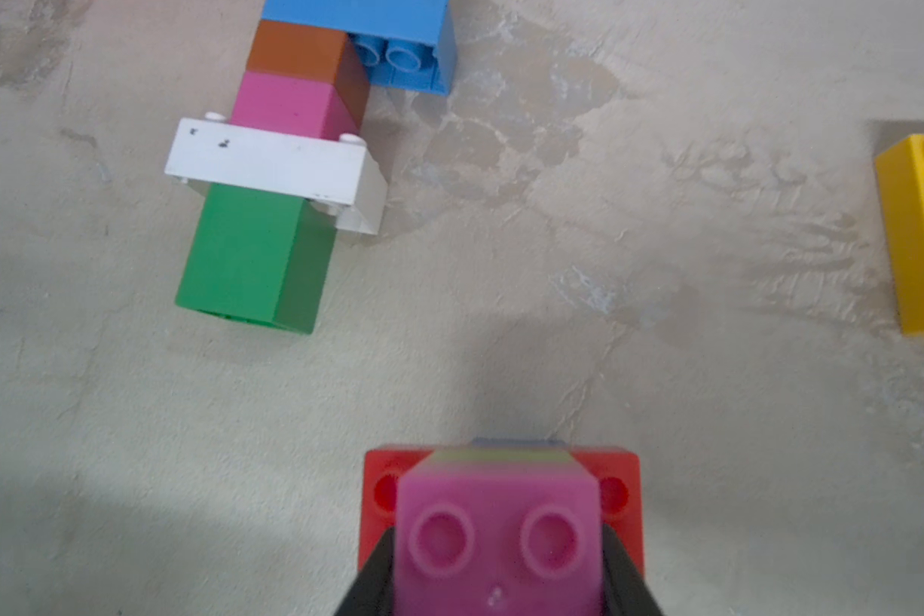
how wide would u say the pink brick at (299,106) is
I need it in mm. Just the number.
19
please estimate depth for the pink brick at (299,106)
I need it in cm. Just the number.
17.3
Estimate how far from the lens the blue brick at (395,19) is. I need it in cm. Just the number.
17.9
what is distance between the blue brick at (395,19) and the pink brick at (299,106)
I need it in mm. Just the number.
44
